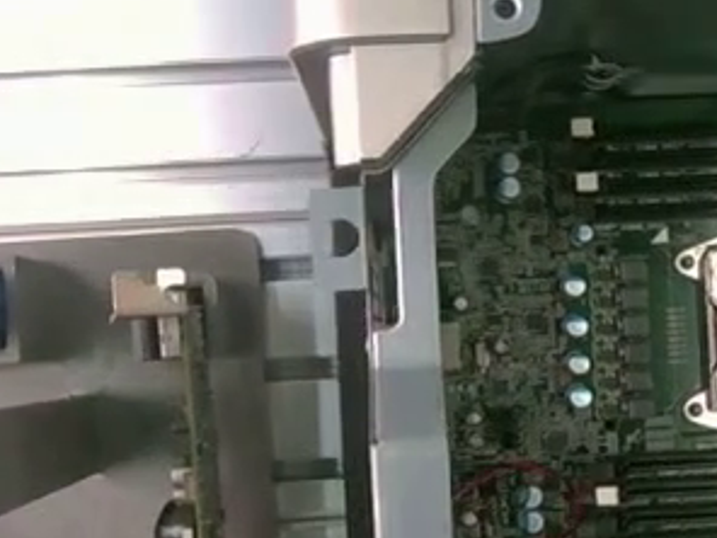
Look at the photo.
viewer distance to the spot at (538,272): 35.7 cm
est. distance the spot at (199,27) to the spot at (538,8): 20.7 cm
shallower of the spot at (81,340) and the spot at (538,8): The spot at (538,8)
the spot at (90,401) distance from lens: 37.3 cm
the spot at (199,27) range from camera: 39.2 cm
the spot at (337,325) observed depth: 36.4 cm
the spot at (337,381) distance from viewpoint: 37.8 cm
